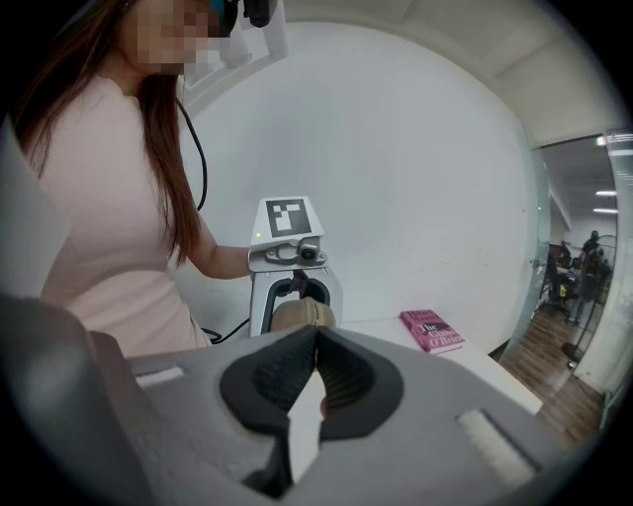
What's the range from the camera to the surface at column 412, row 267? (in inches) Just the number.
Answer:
22.5
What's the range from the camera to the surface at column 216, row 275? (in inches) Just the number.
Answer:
12.4
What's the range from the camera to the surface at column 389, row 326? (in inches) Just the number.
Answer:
21.4
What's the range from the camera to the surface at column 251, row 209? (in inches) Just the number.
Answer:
19.6
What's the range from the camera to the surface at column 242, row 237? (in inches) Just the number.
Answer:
20.2
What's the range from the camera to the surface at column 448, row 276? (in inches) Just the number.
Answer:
23.3
